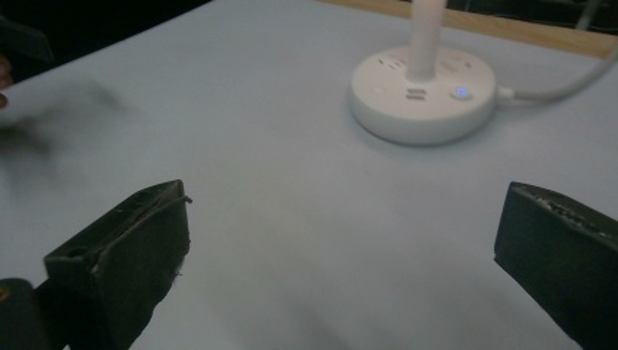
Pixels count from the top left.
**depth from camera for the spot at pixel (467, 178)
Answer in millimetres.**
Close to 221 millimetres.

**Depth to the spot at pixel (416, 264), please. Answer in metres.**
Depth: 0.185 metres.

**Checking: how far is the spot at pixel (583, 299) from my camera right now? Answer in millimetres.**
I'd say 65 millimetres.

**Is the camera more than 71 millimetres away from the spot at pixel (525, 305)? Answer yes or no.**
Yes

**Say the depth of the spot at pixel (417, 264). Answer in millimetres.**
The camera is 185 millimetres from the spot at pixel (417, 264).

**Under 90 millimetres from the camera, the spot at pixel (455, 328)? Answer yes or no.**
No

